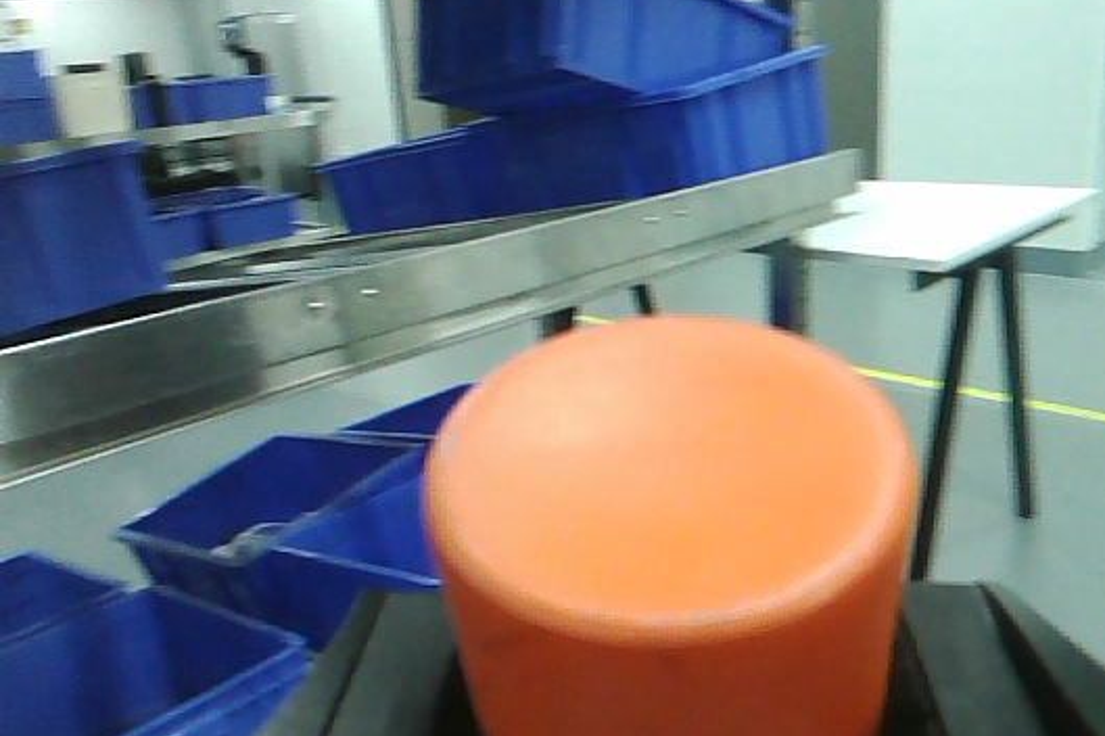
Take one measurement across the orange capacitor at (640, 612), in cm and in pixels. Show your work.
True size: about 3.7 cm
Edge pixels: (450, 612), (901, 612)
Size in pixels = 901 - 450 = 451 px
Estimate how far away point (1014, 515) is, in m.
2.69
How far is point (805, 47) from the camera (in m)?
1.35
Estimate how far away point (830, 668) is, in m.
0.08
